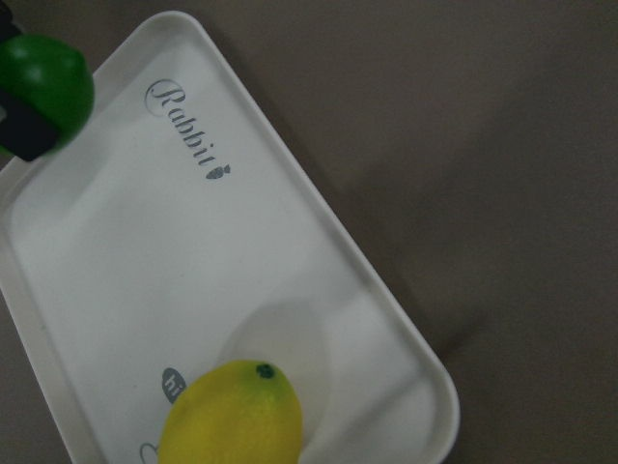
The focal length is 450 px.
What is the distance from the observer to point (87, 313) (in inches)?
11.58

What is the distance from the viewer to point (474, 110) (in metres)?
0.22

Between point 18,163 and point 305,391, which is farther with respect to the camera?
point 18,163

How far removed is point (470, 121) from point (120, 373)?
25.3 centimetres

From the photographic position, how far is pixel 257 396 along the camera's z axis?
197 millimetres

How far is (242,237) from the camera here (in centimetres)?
26.0

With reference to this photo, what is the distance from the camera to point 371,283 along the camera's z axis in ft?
0.74

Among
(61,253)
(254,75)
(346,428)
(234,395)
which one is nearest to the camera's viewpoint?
(234,395)

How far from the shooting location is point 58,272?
307 millimetres

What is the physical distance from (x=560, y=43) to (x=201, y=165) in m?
0.20

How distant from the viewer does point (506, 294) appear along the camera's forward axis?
211 millimetres

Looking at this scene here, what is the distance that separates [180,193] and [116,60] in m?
0.10

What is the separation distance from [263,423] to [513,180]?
16.1cm

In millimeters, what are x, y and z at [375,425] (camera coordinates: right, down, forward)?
(32, 98, 223)

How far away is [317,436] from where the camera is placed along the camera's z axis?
0.764 feet

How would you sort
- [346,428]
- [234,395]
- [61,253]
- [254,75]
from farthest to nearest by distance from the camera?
[61,253], [254,75], [346,428], [234,395]

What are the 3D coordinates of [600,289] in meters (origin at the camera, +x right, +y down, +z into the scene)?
(0.129, 0.026, 0.198)

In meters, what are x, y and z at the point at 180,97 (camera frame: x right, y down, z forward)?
(-0.083, -0.085, 0.285)

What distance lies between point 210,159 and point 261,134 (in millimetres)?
37

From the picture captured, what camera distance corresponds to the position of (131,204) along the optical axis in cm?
29.0

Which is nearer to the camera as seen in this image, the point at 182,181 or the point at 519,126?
the point at 519,126

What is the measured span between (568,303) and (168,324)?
216mm
